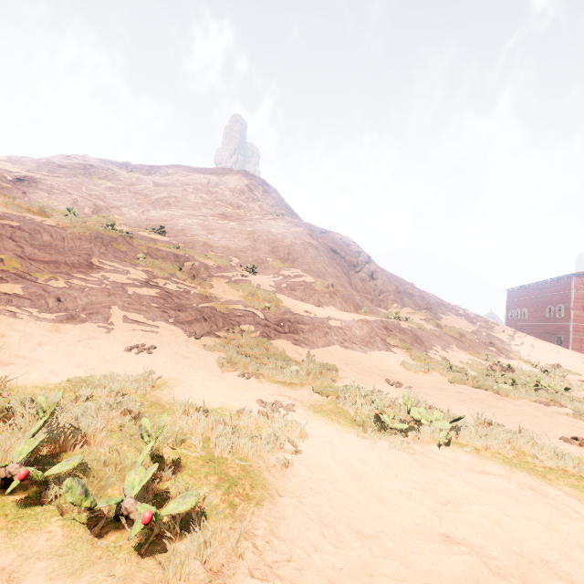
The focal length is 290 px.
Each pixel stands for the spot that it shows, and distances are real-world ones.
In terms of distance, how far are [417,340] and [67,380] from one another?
13.0 metres

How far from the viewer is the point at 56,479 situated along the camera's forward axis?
6.14 feet

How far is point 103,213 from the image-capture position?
19.2m

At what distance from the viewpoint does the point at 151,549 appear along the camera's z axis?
1.48m

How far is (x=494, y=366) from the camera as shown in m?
12.2

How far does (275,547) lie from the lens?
1.62 meters

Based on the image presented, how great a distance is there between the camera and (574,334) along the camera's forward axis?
35.4 m

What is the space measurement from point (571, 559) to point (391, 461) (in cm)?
128

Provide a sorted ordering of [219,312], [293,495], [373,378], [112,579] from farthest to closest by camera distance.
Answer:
[219,312] → [373,378] → [293,495] → [112,579]

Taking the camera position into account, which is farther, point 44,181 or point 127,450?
point 44,181

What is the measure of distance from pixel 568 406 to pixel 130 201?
26.2 meters

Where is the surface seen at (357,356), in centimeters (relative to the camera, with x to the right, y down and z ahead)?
(216, 213, 966)

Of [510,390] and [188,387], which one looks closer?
[188,387]

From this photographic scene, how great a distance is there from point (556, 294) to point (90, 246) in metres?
51.0

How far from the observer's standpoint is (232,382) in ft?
16.7

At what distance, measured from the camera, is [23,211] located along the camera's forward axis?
9.97 metres

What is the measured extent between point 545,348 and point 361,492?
30.2 metres

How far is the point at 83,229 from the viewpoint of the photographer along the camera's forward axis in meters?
10.5

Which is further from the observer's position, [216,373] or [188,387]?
[216,373]

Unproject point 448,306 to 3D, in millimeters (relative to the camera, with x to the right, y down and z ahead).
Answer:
(16078, 1453, 30000)

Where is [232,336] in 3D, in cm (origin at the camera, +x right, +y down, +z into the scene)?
(-171, 127, 835)

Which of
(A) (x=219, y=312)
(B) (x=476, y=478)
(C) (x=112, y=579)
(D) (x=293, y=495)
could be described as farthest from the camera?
(A) (x=219, y=312)

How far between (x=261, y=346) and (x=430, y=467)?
5795 millimetres
